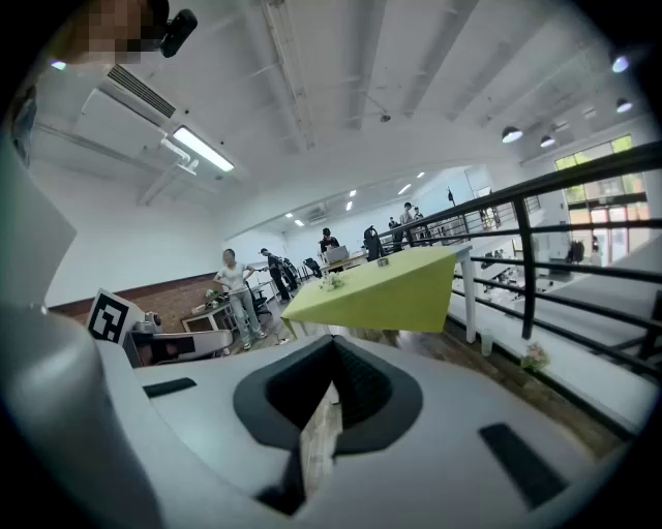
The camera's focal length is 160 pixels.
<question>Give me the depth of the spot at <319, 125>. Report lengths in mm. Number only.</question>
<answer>2584</answer>
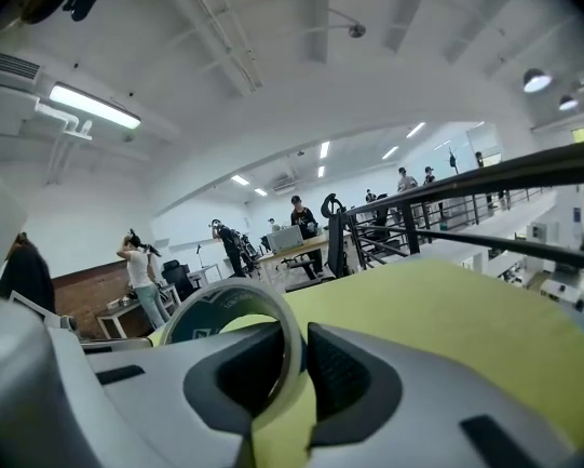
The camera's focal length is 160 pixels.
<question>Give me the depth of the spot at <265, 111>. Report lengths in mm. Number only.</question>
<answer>2239</answer>
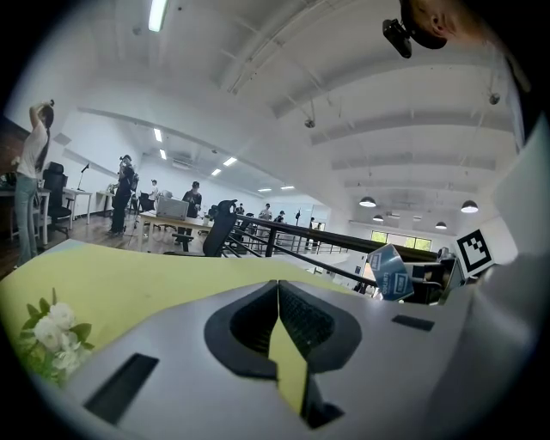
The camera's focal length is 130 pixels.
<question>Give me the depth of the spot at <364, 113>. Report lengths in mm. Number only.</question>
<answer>2092</answer>
